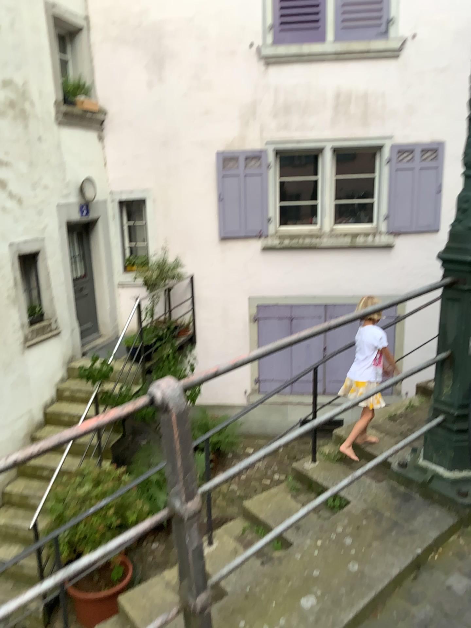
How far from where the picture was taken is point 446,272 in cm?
211

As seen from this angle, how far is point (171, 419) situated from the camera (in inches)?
50.0

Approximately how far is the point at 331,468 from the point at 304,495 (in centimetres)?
38

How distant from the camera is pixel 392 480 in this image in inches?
94.3

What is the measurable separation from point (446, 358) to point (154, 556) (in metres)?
2.79

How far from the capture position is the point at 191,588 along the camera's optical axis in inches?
56.3

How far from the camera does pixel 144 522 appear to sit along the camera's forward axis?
59.4 inches

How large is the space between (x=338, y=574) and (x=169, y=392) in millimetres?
1140

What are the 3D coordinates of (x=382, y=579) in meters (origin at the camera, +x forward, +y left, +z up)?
(1.88, -0.53, -0.96)

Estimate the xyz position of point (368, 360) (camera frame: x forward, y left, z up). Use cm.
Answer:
(414, -105, -39)

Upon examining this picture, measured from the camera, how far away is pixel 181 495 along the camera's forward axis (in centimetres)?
134

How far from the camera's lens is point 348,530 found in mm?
2133

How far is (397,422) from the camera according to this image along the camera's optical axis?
181 inches

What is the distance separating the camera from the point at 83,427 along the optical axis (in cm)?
126

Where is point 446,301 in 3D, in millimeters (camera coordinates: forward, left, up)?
(2133, -861, 43)
